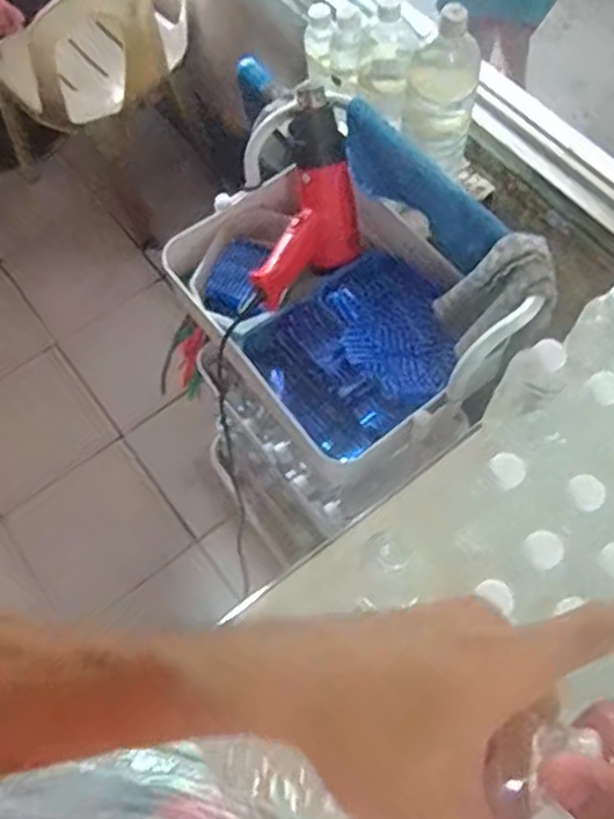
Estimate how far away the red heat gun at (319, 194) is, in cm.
96.4
